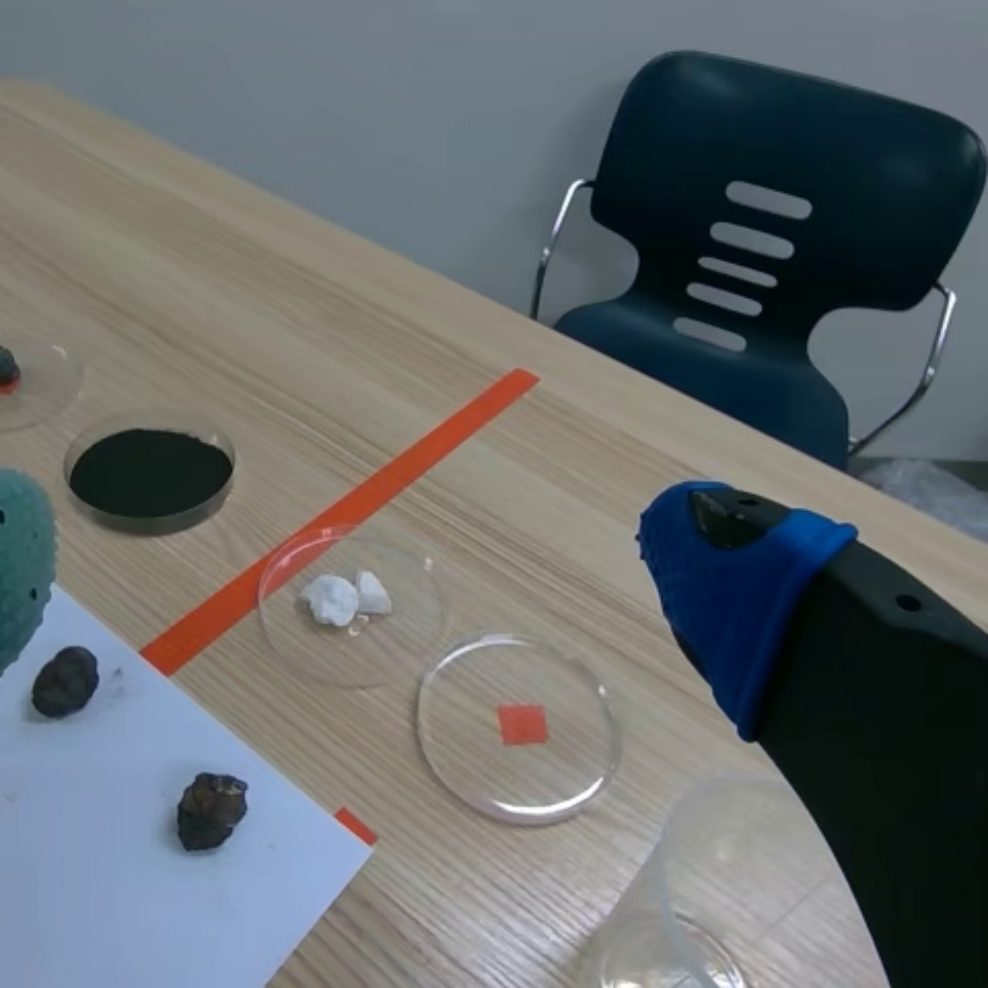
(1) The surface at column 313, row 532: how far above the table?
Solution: 0.0cm
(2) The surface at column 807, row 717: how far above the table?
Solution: 24.3cm
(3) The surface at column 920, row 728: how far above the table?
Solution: 25.7cm
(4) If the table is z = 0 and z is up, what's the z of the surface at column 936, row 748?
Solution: 25.7cm
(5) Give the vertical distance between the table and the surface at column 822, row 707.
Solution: 24.6cm
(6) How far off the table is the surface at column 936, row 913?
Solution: 24.5cm
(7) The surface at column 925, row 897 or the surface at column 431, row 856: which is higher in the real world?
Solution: the surface at column 925, row 897
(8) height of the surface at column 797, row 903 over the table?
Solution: 7.0cm
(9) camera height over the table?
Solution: 31.5cm
